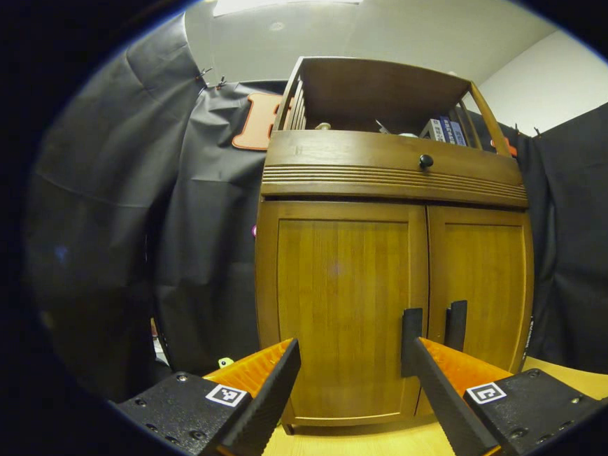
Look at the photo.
Q: Which one is deeper in the image, pixel x=245, y=230 or the brown wooden double-door shoe cabinet @ x=390, y=264?
A: pixel x=245, y=230
Q: How far is the small round dark knob @ x=425, y=161 beyond pixel x=464, y=394 as seen from the camera? (Unit: millimetres) Just the number.
A: 264
Q: Looking at this photo, what's the depth of pixel x=417, y=169? (Unit: millimetres) Just the number.
A: 329
Q: distance from the small round dark knob @ x=425, y=161 to pixel x=378, y=326? (Unit: millimetres) Just the number.
A: 307
Q: Is pixel x=264, y=173 nearer to the camera than pixel x=378, y=326, or the other way round?
A: pixel x=378, y=326
